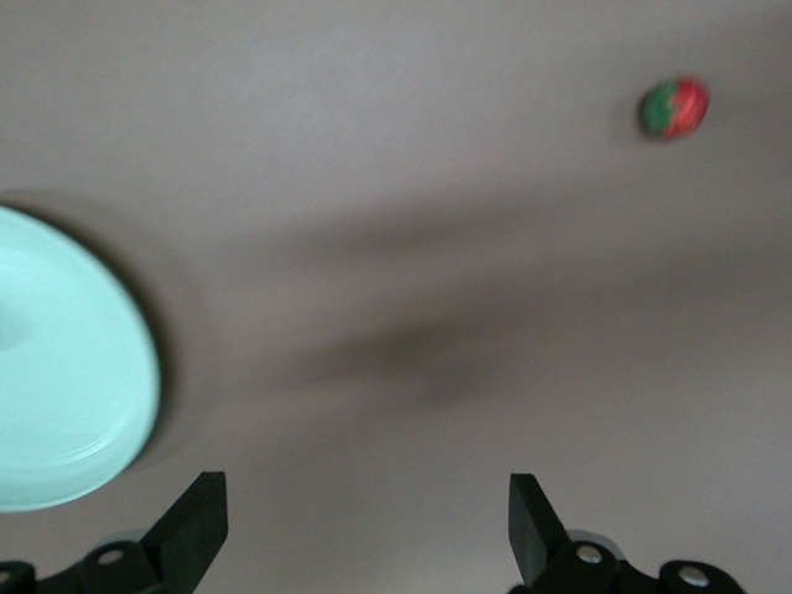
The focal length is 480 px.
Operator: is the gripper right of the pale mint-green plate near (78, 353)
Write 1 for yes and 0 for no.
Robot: 1
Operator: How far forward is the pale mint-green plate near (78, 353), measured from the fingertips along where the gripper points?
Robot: Roughly 13.8 centimeters.
